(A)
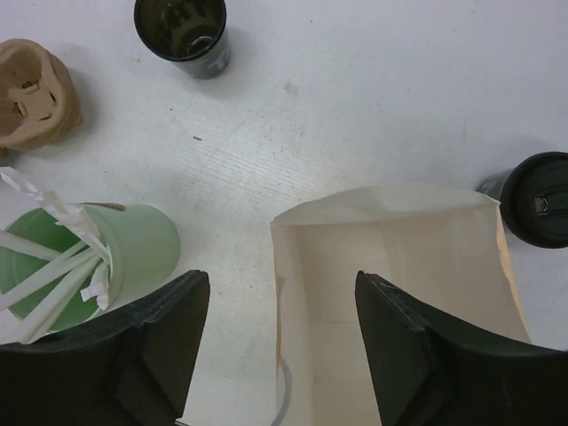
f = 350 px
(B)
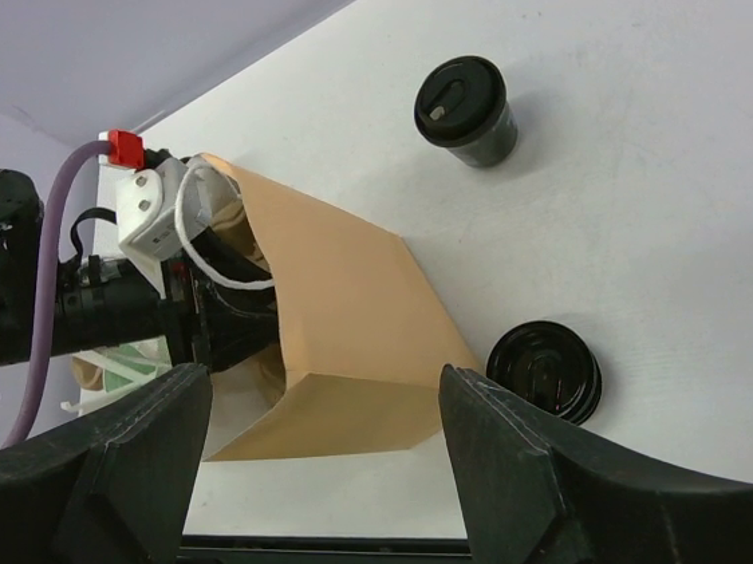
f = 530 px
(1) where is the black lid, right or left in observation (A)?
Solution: right
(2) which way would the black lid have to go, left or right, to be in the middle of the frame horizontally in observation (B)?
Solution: left
